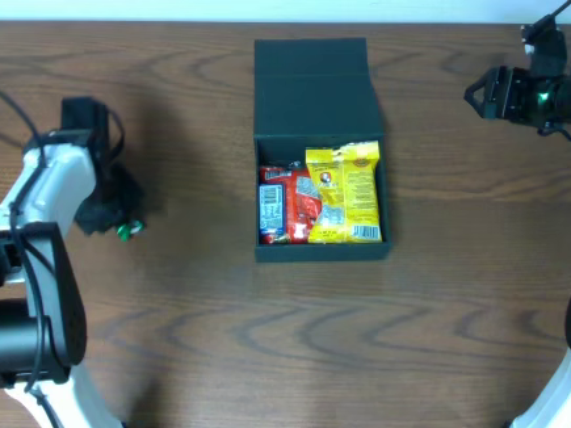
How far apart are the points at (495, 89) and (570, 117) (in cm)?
10.6
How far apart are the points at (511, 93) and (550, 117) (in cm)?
5.8
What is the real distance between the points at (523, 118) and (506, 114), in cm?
2.9
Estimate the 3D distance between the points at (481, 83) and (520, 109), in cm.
7.2
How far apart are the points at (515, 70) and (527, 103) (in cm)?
4.4
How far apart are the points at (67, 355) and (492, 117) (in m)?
0.59
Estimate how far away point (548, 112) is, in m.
0.73
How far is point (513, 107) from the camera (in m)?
0.77
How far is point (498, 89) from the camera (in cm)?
77.4
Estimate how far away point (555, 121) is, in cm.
73.4
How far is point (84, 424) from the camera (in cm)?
59.8
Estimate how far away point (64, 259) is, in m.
0.51
